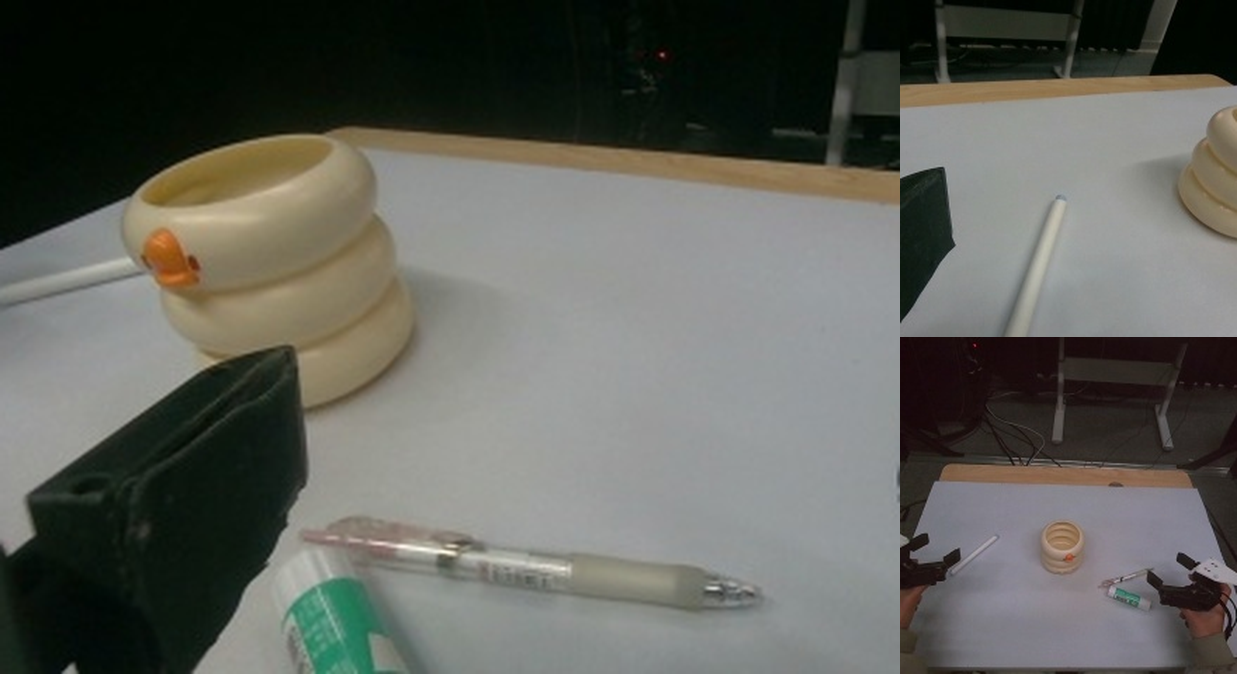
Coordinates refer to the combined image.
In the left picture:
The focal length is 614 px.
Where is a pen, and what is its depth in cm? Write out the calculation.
Position in the image: (535, 566)
Edges: (305, 533), (762, 598)
Span in pixels = √((762 − 305)² + (598 − 533)²) = 462 px
Real span ≈ 15.2 cm
Depth = focal length × real span / span in pixels = 614 × 15.2 / 462 = 20.2 cm
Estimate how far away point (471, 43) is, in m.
1.46
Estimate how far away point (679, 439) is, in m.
0.23
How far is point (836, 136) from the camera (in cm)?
155.5
